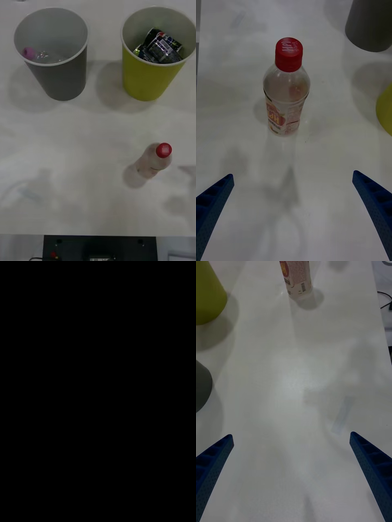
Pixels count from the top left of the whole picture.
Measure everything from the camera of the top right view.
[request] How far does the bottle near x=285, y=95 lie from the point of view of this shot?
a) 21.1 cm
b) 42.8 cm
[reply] a
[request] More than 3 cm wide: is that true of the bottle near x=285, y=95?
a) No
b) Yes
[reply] b
